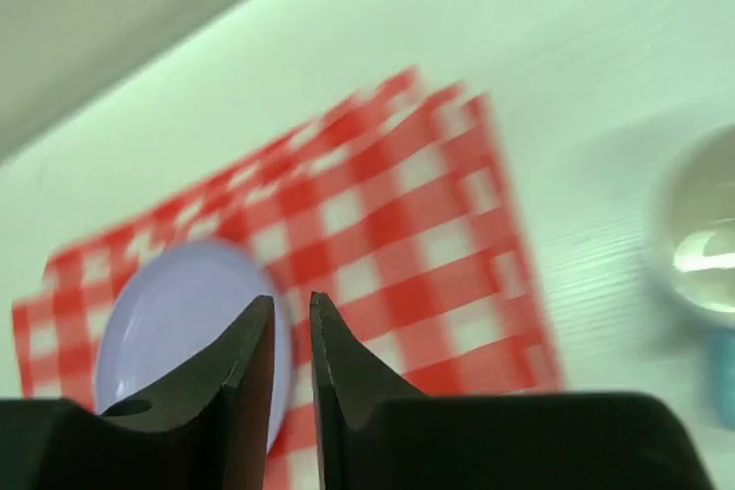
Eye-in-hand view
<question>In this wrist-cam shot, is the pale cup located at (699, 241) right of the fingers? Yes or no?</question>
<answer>Yes.</answer>
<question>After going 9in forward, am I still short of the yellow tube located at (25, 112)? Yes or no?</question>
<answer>I can't see the yellow tube here.</answer>
